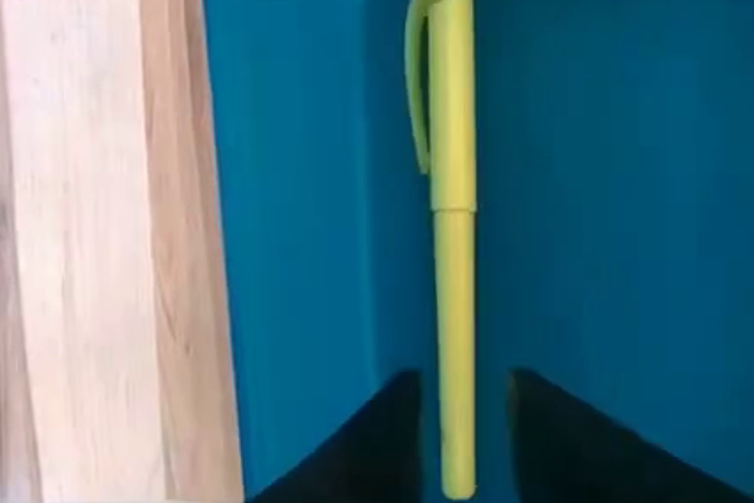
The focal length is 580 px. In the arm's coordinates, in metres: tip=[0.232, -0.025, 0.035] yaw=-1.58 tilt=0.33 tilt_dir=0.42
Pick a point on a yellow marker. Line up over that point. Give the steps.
Yellow marker: at (450, 241)
Spot straight below the gripper: (475, 378)
Error right in the image ≈ -0.006 m
Error up in the image ≈ 0.031 m
Image right, in the arm's axes = (cos(yaw), sin(yaw)) = (cos(-1.58), sin(-1.58)) = (-0.009, -1.000)
Image up, in the arm's axes = (-sin(yaw), cos(yaw)) = (1.000, -0.009)
Move = error right × image right + error up × image up = -0.006 × (-0.009, -1.000) + 0.031 × (1.000, -0.009) = (0.031, 0.006) m
Goal = tip + move = (0.232, -0.025) + (0.031, 0.006) = (0.263, -0.019) m
Distance to move = √(0.031² + 0.006²) = 0.032 m
Lined up before moving (within 0.02 m)? 0.032 ≥ 0.02, so no
